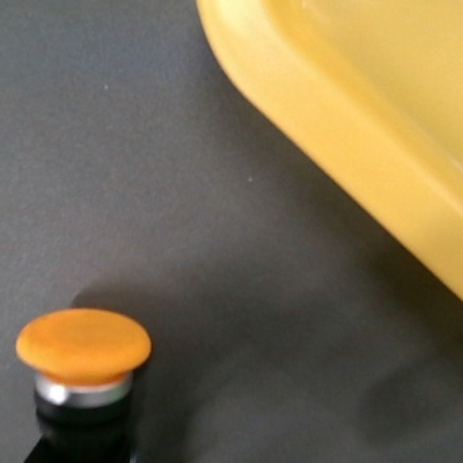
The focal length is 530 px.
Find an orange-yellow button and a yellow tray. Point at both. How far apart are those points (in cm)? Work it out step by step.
Orange-yellow button: pixel (75, 345), depth ~ 14.9 cm
Yellow tray: pixel (446, 94), depth ~ 13.8 cm
Gap across the image ~ 12.1 cm
Depth gap = 14.9 - 13.8 = 1.1 cm
Total distance = sqrt(gap across the image**2 + depth gap**2) = sqrt(12.1**2 + 1.1**2) = 12.1 cm
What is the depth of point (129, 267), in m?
0.17
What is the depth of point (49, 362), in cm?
14.6
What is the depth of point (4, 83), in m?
0.16
